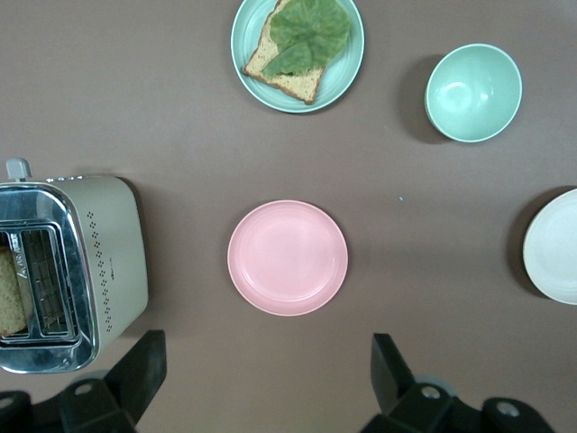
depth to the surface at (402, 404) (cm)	10.0
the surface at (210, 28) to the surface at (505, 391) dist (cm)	79.6
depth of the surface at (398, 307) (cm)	60.5
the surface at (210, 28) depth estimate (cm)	53.8
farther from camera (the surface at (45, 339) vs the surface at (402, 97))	surface at (402, 97)
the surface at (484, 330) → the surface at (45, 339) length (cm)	67.9
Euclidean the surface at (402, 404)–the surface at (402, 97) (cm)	52.8
